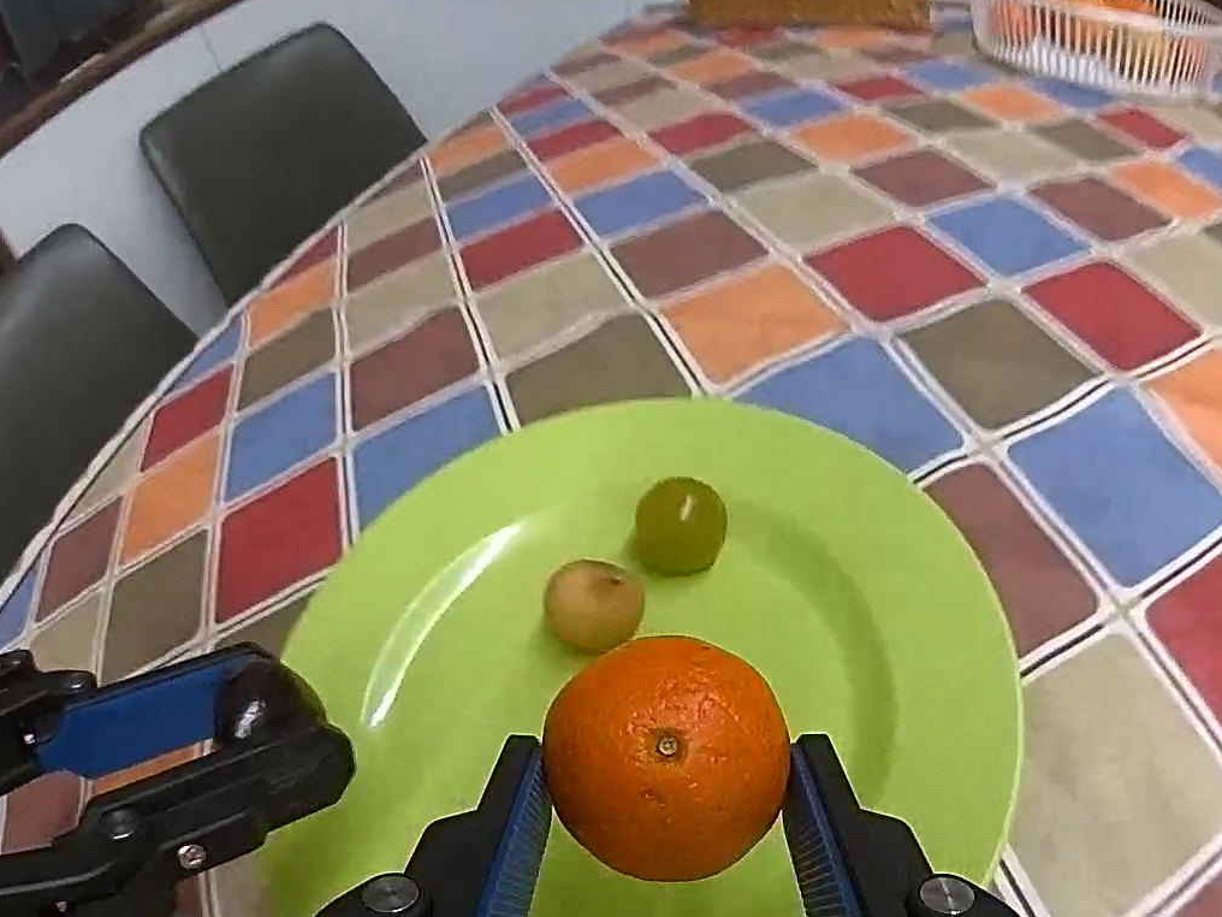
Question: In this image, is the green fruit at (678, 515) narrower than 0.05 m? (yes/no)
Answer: yes

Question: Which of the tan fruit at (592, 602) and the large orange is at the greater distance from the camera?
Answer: tan fruit

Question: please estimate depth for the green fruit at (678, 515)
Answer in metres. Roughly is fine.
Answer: 0.22

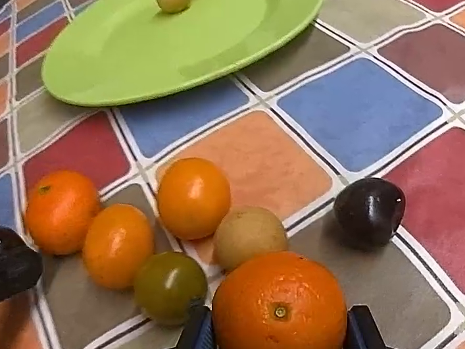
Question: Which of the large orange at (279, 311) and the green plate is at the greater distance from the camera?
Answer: green plate

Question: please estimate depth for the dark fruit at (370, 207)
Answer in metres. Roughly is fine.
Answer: 0.15

